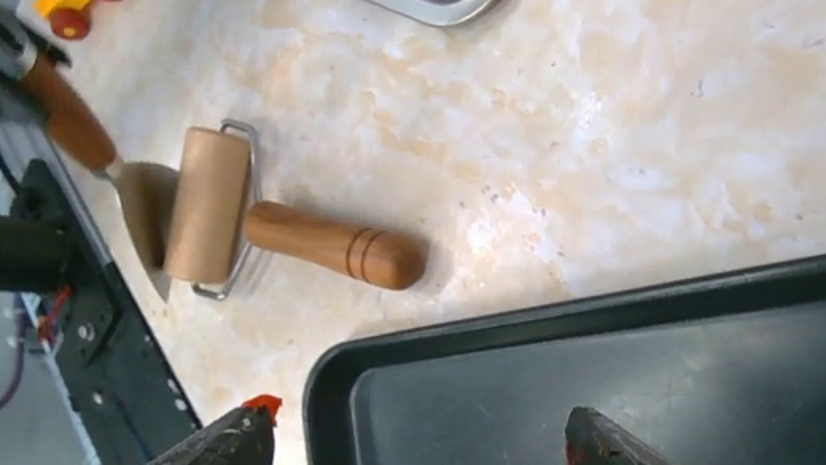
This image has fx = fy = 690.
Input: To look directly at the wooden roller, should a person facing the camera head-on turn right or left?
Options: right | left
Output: right
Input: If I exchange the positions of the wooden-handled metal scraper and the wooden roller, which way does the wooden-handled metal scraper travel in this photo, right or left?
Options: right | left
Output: right
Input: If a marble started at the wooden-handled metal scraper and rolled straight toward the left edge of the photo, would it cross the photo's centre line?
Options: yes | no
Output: no
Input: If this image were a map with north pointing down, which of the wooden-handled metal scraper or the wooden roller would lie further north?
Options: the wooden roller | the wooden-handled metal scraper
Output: the wooden roller
